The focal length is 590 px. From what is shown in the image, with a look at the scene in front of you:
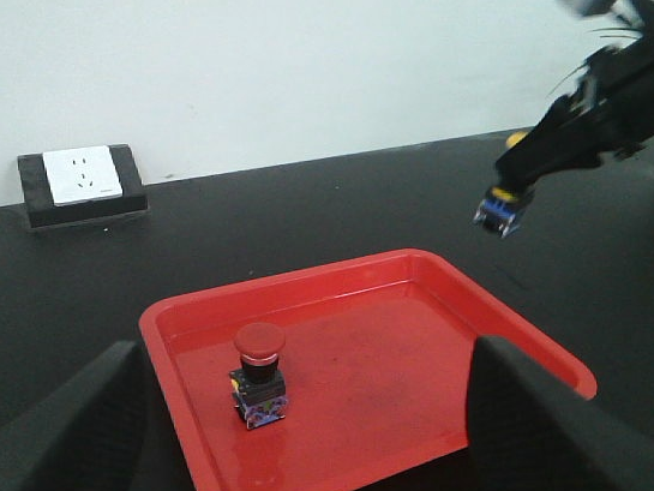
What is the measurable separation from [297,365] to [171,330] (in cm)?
12.6

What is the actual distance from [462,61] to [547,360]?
0.722 m

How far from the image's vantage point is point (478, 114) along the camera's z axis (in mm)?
1175

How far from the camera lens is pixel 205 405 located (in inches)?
19.11

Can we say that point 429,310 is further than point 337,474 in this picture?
Yes

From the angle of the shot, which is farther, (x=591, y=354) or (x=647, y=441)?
(x=591, y=354)

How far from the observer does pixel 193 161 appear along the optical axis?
925 millimetres

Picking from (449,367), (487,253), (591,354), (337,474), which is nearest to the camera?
(337,474)

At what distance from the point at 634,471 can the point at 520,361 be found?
3.4cm

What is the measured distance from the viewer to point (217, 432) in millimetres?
458

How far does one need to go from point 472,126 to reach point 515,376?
3.735ft

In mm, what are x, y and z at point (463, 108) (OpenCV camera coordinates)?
(264, -264, 1150)

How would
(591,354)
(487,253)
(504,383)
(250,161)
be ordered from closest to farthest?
(504,383) → (591,354) → (487,253) → (250,161)

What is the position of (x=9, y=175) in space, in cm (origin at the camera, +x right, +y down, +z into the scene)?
(-43.3, -9.5, 80.3)

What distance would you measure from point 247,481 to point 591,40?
1.163m

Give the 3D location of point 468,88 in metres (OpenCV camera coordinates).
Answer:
(0.269, -0.299, 1.131)

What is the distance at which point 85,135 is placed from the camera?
82.7cm

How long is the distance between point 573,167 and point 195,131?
0.628 m

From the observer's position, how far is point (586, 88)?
1.340 ft

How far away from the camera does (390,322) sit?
601 millimetres

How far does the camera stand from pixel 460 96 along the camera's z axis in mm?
1132

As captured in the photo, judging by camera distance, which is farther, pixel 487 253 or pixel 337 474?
pixel 487 253

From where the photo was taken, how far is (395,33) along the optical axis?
3.272ft
